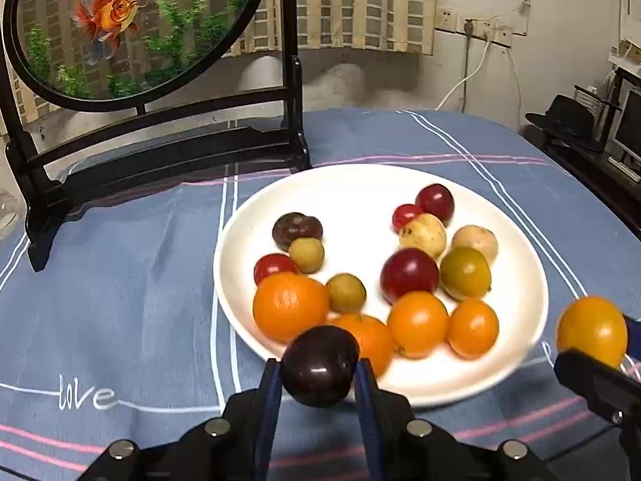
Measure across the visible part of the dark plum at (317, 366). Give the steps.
Real size ≈ 3.2 cm
Endpoints: (306, 406), (329, 325)
Size in pixels = √((329 - 306)² + (406 - 325)²) = 84 px
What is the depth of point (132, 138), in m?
0.811
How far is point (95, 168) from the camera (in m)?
0.302
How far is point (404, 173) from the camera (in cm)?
30.9
